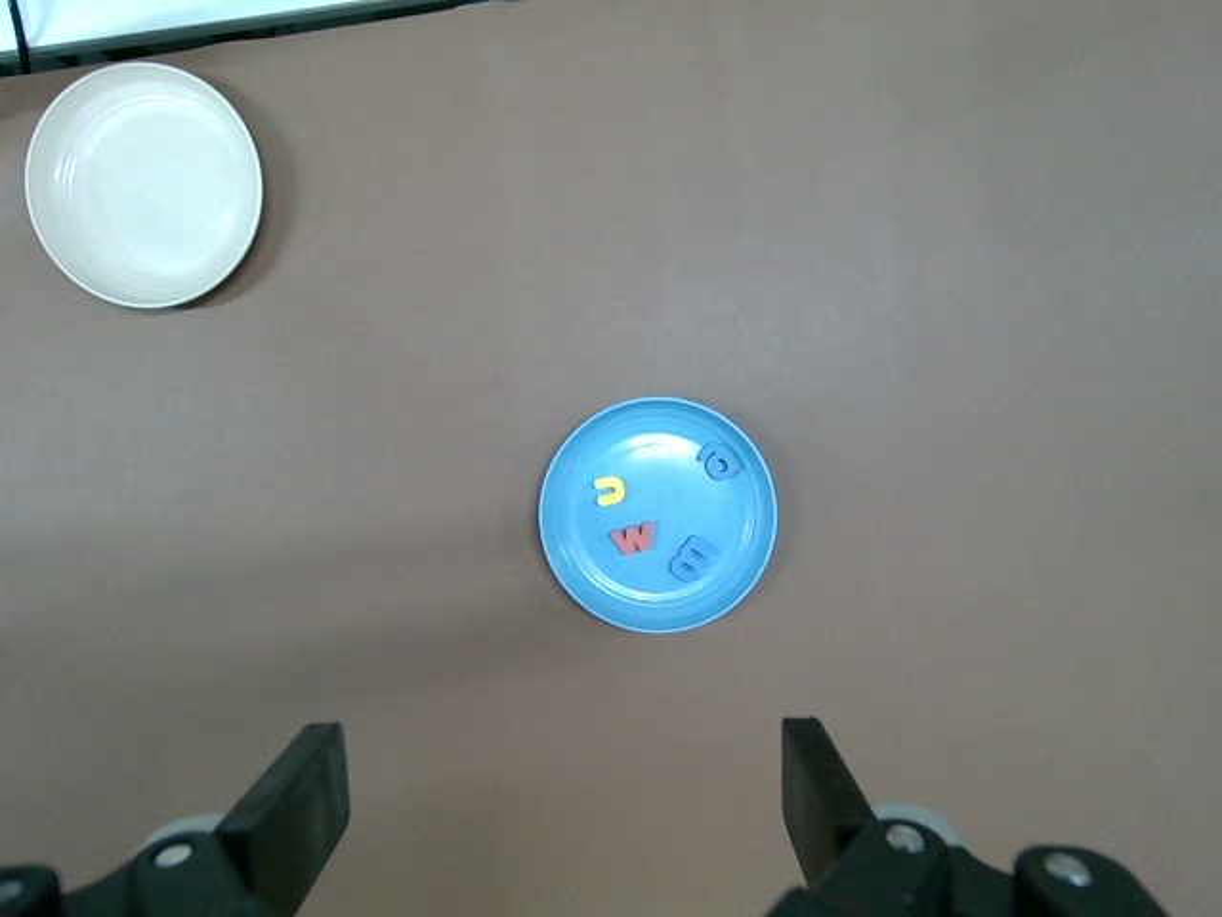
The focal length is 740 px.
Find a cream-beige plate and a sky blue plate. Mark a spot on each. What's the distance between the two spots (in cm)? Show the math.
Cream-beige plate: at (144, 268), depth ≈ 62.8 cm
Sky blue plate: at (659, 444), depth ≈ 63.3 cm
Gap in the image plane ≈ 46.7 cm
Depth gap = 63.3 − 62.8 = 0.5 cm
Total distance = √(gap in the image plane² + depth gap²) = √(46.7² + 0.5²) = 46.7 cm
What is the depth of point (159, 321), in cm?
63.9
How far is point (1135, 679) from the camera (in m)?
0.637
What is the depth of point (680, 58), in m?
0.616
